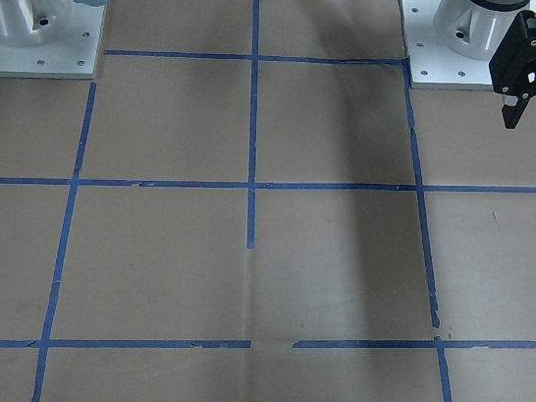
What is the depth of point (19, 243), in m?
0.91
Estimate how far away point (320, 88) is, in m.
1.07
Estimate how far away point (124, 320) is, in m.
0.86
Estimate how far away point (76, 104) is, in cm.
103.2
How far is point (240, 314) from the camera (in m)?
0.87
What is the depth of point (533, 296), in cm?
90.4
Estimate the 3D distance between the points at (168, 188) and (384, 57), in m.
0.41
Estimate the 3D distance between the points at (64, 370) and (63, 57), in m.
0.50
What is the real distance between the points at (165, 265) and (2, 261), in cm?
21.3
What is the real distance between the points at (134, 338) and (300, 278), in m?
0.22
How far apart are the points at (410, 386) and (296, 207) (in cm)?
28.8
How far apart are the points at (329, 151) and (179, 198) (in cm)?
22.9
